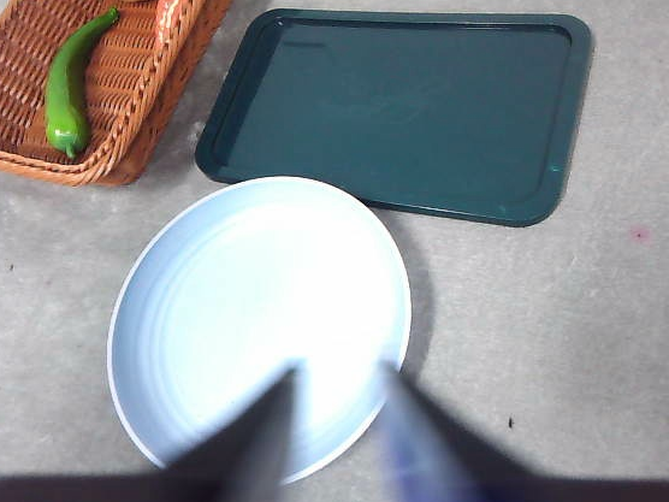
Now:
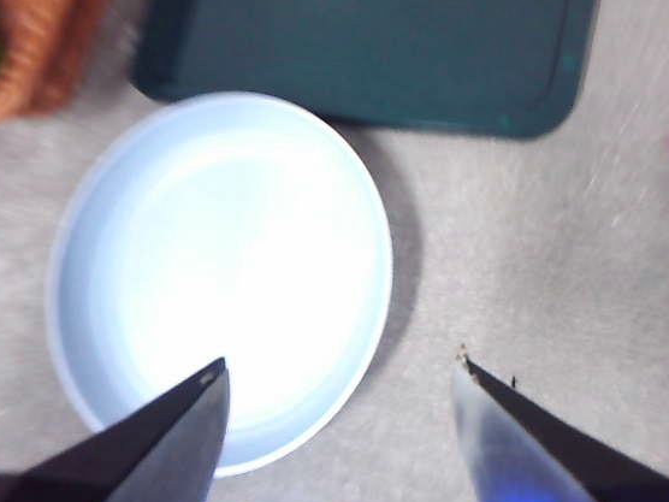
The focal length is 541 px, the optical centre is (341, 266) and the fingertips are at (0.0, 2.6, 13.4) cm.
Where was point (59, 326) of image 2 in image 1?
[113, 364]
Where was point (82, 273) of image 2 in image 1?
[138, 319]
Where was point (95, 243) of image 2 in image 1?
[152, 293]
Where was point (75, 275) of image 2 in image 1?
[132, 317]
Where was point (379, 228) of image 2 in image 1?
[400, 287]
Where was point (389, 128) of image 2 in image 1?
[408, 211]
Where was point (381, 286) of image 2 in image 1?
[400, 335]
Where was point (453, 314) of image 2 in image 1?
[459, 363]
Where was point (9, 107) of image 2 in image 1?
[101, 174]
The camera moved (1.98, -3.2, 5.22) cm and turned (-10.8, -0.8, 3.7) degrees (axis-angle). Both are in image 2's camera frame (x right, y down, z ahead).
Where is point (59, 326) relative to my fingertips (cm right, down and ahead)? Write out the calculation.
Same point in image 1: (113, 364)
Lens distortion: small
Without the rotation = (113, 364) rotated by (10.8, 0.8, -3.7) degrees = (129, 275)
Disparity in x = 129 − 59 = 70 px
Pixels from centre = 129 − 341 = -212 px
Depth = (focal length × move right − pixels from centre × move ahead) ÷ disparity = (541 × 1.98 − (-212) × 5.22) ÷ 70 = (1071.18 − (-1106.64)) ÷ 70 = 2177.82 ÷ 70 = 31.1 cm
Right of the camera = (x − centre x) × depth ÷ focal length = (59 − 341) × 31.1 ÷ 541 = -16.2 cm
Down from the camera = (y − centre y) × depth ÷ focal length = (326 − 266) × 31.1 ÷ 541 = 3.4 cm
Offset = (right, down, depth) − fingertips = (-16.2, 3.4, 31.1) − (0.0, 2.6, 13.4) = (-16.2, 0.8, 17.7) cm
Between the fingers? no
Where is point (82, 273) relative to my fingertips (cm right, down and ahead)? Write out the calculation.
Same point in image 1: (138, 319)
Lens distortion: small
Without the rotation = (138, 319) rotated by (10.8, 0.8, -3.7) degrees = (148, 229)
Disparity in x = 148 − 82 = 66 px
Pixels from centre = 148 − 341 = -193 px
Depth = (focal length × move right − pixels from centre × move ahead) ÷ disparity = (541 × 1.98 − (-193) × 5.22) ÷ 66 = (1071.18 − (-1007.46)) ÷ 66 = 2078.64 ÷ 66 = 31.5 cm
Right of the camera = (x − centre x) × depth ÷ focal length = (82 − 341) × 31.5 ÷ 541 = -15.1 cm
Down from the camera = (y − centre y) × depth ÷ focal length = (273 − 266) × 31.5 ÷ 541 = 0.4 cm
Offset = (right, down, depth) − fingertips = (-15.1, 0.4, 31.5) − (0.0, 2.6, 13.4) = (-15.1, -2.2, 18.1) cm
Between the fingers? no
